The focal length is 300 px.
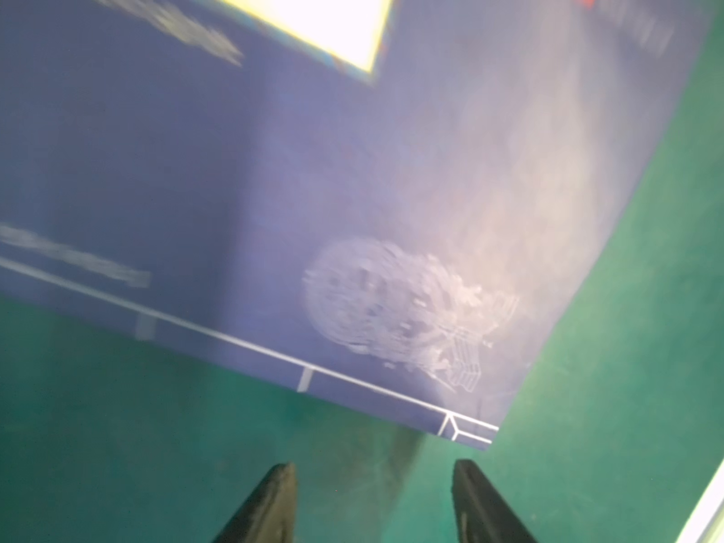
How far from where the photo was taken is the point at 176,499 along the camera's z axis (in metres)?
0.12

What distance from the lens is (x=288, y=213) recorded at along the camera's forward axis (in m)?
0.09

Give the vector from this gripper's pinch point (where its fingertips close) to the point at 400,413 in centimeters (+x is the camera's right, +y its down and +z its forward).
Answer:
(0.8, -0.6, 1.0)

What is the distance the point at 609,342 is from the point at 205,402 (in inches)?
5.80

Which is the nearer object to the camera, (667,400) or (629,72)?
(629,72)

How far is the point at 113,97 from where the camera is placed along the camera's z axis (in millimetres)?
82

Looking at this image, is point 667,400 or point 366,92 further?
point 667,400

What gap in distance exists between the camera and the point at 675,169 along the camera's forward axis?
93 millimetres

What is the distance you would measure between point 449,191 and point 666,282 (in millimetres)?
87

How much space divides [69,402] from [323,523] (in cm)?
10.2

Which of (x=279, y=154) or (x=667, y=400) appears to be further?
(x=667, y=400)

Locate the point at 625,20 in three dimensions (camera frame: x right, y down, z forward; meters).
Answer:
(0.070, -0.062, 0.078)

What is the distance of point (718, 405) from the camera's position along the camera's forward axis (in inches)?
4.42

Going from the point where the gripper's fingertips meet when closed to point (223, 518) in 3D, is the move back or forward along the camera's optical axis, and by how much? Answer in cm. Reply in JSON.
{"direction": "forward", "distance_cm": 2.7}

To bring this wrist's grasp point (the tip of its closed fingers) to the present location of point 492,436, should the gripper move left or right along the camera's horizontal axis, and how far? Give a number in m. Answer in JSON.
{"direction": "right", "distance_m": 0.043}

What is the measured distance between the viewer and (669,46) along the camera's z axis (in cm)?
8.1

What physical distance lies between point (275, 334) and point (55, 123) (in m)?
0.08

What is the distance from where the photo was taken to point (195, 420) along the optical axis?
111 mm

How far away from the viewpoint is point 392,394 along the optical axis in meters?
0.10

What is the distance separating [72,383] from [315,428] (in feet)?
0.28

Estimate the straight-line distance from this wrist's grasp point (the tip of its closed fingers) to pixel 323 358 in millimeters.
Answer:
31

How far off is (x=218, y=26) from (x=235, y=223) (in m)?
0.04

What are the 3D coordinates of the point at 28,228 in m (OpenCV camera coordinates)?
(-0.095, -0.012, 0.092)

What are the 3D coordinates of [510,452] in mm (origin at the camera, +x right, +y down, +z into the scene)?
(59, 67, 116)

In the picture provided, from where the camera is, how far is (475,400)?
105 millimetres
